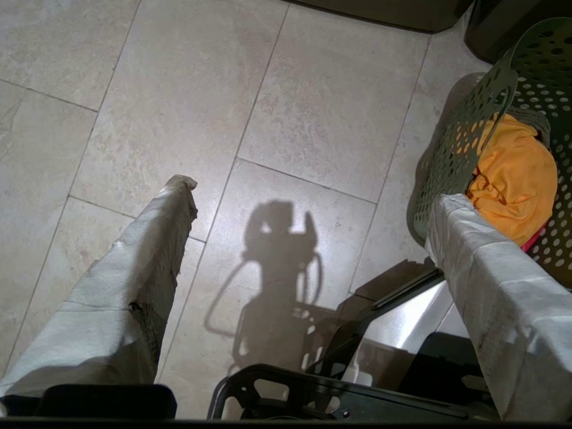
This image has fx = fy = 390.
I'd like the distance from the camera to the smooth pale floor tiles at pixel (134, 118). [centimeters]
About 88.0 centimeters.
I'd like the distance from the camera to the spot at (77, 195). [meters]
Roughly 0.867 meters.
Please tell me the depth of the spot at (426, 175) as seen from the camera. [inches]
33.1 inches or so.
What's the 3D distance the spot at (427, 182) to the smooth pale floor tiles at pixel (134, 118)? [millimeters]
~660 millimeters
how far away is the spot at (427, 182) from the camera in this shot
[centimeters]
81.0 centimeters from the camera.
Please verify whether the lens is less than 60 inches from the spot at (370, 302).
yes
